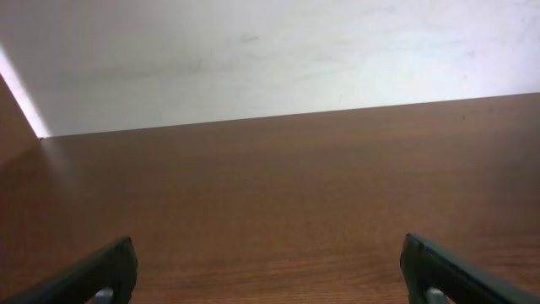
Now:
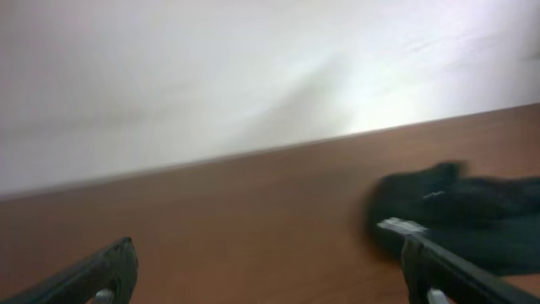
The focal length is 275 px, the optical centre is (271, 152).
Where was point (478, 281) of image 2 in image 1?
on the gripper
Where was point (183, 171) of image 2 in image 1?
[242, 128]
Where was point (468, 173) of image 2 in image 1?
out of view
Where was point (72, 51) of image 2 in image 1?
out of view
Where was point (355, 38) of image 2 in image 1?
out of view
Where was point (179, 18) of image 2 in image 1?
out of view
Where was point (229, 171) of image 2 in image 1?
[287, 131]
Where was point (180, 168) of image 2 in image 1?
[240, 124]
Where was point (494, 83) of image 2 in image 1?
out of view
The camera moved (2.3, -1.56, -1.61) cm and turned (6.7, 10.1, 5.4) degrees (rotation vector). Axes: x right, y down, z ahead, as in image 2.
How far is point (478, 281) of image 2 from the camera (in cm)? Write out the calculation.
Same point in image 1: it moves with the camera, so can't triangulate
Depth ≈ 6.3 cm
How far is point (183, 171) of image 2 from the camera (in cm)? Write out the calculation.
Same point in image 1: (242, 128)
Lens distortion: small
Without the rotation = (242, 128) rotated by (-6.7, -10.1, -5.4) degrees = (191, 165)
Disparity in x = 191 − 183 = 8 px, too small to triangulate
Depth ≈ 61.0 cm
